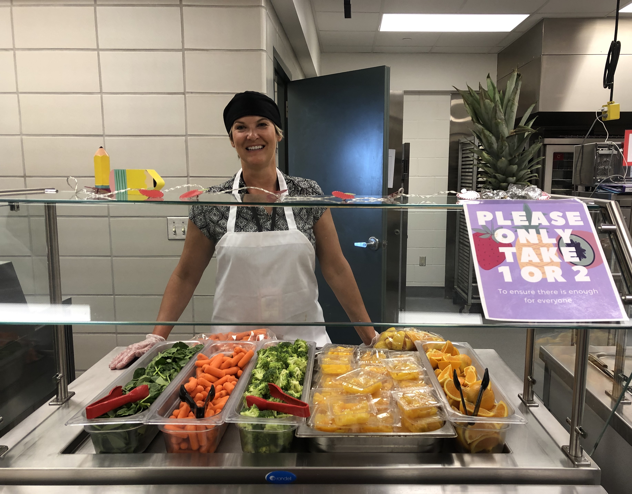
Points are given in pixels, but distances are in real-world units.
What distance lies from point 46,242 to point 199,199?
0.43 metres

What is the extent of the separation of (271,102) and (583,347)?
1481 mm

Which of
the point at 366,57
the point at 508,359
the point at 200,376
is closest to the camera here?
the point at 200,376

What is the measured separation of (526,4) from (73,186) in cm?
406

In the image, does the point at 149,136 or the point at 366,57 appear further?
the point at 366,57

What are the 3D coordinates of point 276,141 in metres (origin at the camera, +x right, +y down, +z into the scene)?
(-0.18, -0.49, 2.01)

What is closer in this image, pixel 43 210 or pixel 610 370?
pixel 43 210

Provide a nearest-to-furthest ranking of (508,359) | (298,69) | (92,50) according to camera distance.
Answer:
(508,359) < (92,50) < (298,69)

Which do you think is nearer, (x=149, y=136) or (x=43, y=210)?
(x=43, y=210)

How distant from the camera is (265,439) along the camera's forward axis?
1.02 metres

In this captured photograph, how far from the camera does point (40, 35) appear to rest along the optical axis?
2697 millimetres

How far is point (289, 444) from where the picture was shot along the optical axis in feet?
3.43

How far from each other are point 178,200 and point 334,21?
4024 millimetres

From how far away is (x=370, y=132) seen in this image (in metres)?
3.27

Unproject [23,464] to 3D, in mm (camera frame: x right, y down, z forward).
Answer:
(-695, 516, 1035)

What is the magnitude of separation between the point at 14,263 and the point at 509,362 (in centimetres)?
162

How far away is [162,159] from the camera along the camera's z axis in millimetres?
2789

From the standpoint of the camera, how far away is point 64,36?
106 inches

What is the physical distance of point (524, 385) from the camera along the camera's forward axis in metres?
1.31

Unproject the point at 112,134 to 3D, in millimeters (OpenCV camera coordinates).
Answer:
(-1296, -714, 2768)

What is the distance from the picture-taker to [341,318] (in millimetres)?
1145

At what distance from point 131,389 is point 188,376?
0.15m

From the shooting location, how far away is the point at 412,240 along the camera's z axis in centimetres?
125
